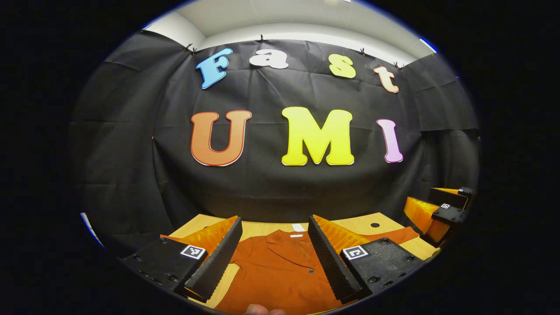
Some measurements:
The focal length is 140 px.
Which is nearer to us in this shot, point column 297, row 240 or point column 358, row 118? Point column 297, row 240
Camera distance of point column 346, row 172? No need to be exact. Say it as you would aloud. Sixty centimetres
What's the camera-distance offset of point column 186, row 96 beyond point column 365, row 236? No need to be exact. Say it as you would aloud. Thirteen centimetres
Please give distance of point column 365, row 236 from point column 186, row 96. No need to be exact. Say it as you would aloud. One hundred twenty-three centimetres
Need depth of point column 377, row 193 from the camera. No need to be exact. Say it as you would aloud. Sixty-two centimetres
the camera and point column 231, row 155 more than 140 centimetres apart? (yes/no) No
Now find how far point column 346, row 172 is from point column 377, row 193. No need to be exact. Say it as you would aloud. Twenty-eight centimetres
